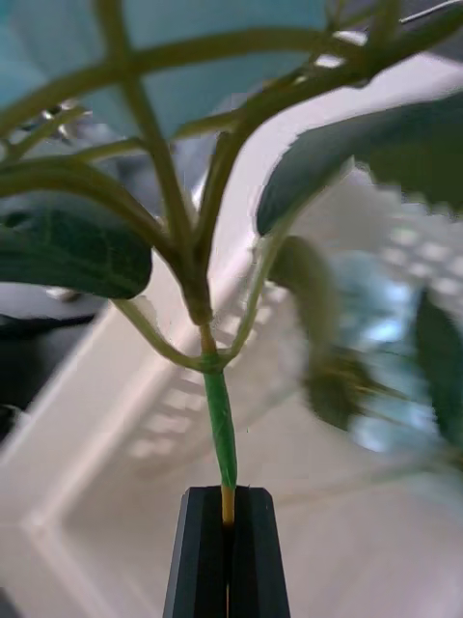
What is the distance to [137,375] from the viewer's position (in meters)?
0.405

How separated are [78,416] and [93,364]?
0.190 ft

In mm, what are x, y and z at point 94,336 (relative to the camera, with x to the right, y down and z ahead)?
(-155, 31, 434)

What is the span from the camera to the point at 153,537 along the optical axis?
0.329 meters

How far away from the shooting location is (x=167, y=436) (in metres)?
0.337

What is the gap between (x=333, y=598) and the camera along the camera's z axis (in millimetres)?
303

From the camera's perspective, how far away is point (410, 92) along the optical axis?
0.410m

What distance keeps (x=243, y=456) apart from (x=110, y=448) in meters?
0.127

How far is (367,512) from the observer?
0.313 metres

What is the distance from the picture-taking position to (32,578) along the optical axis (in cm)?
38.0

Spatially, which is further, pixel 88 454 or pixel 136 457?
pixel 88 454

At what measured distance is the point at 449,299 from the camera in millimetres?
324

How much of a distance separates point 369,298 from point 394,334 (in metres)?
0.037

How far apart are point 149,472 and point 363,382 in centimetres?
20.6

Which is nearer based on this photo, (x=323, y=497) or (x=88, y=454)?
(x=323, y=497)

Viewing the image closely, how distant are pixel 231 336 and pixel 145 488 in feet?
0.524

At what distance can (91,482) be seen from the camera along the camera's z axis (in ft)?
0.922

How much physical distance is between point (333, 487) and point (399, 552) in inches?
2.67

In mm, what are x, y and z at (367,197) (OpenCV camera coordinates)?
(116, -94, 318)

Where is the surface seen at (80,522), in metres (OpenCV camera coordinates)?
(-0.114, 0.163, 0.286)
